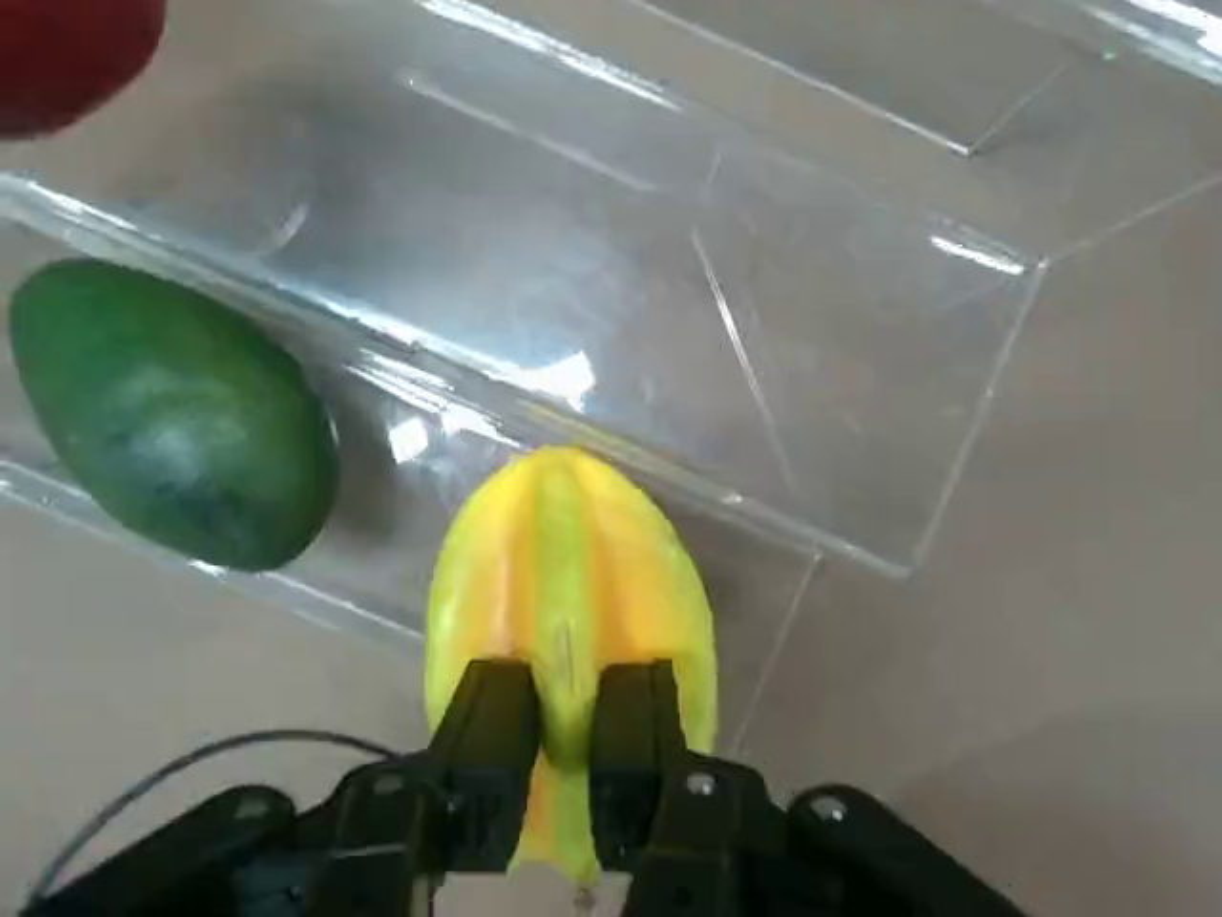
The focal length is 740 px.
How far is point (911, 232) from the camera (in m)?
0.26
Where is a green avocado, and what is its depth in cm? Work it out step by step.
Location: (180, 415)
Endpoints: (11, 334), (334, 495)
Apparent span = sqrt((334 - 11)**2 + (495 - 334)**2) = 361 px
Actual span ~ 8.5 cm
Distance from the camera = focal length * actual span / apparent span = 740 * 8.5 / 361 = 17.4 cm
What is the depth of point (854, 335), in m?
0.26
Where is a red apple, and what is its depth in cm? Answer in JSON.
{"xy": [69, 52], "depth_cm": 12.4}
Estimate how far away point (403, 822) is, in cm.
9.2
